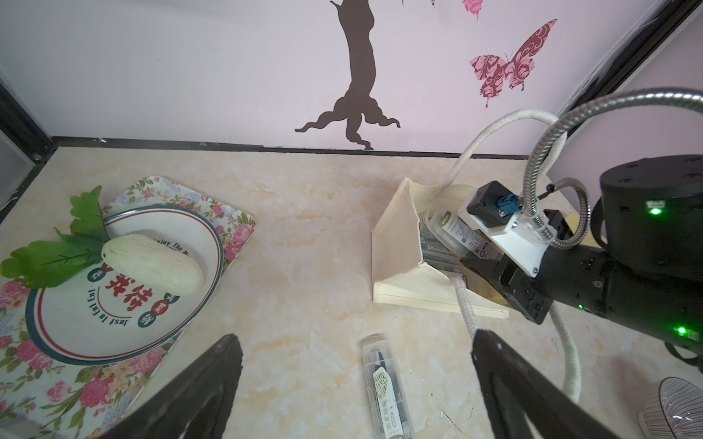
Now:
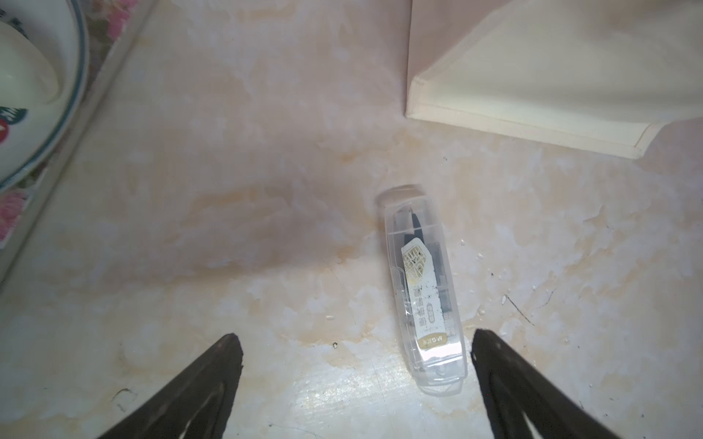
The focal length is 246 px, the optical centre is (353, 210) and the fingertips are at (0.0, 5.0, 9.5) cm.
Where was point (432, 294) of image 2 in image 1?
[393, 405]
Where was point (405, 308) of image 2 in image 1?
[377, 417]
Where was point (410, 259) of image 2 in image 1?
[378, 381]
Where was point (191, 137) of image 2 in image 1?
[257, 308]
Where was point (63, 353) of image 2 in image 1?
out of view
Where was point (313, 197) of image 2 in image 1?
[322, 342]
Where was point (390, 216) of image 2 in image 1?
[366, 354]
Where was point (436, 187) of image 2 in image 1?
[392, 335]
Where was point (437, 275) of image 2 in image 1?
[395, 392]
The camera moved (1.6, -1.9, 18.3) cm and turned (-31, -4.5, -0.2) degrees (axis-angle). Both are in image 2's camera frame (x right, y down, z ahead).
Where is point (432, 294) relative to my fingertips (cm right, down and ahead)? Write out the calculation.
Match in image 1: (393, 405)
Lens distortion: small, but non-square pixels can throw off triangulation
Estimated depth ~ 17.7 cm
Right of the camera ~ 5.7 cm
Down from the camera ~ 5.6 cm
From the fingertips = (right, down, depth) - fingertips = (5.7, 5.6, 17.7) - (0.0, 5.0, 9.5) = (5.7, 0.6, 8.2) cm
Between the fingers? no
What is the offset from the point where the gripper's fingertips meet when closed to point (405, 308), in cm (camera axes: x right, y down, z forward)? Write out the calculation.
Match in image 1: (377, 417)
Lens distortion: small, but non-square pixels can throw off triangulation
Estimated depth ~ 17.5 cm
Right of the camera ~ 3.7 cm
Down from the camera ~ 6.5 cm
From the fingertips = (right, down, depth) - fingertips = (3.7, 6.5, 17.5) - (0.0, 5.0, 9.5) = (3.7, 1.5, 8.0) cm
Between the fingers? no
